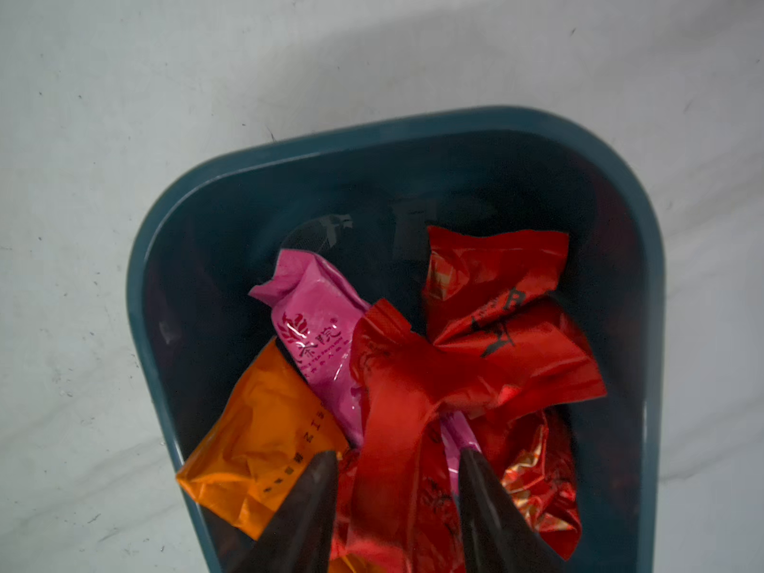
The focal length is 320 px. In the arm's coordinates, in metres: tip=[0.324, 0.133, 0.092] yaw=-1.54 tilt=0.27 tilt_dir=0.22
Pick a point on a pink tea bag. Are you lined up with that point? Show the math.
Pink tea bag: pixel (319, 309)
Where the gripper would land: (402, 469)
Offset right in the image: about -0.035 m
Offset up in the image: about 0.036 m
Image right, in the arm's axes = (cos(yaw), sin(yaw)) = (cos(-1.54), sin(-1.54)) = (0.031, -1.000)
Image up, in the arm's axes = (-sin(yaw), cos(yaw)) = (1.000, 0.031)
Move = offset right * image right + offset up * image up = -0.035 * (0.031, -1.000) + 0.036 * (1.000, 0.031) = (0.035, 0.036) m
Goal = tip + move = (0.324, 0.133) + (0.035, 0.036) = (0.359, 0.169) m
Length of the move = sqrt(0.035^2 + 0.036^2) = 0.050 m
Lined up (within 0.02 m)? 0.050 >= 0.02, so no
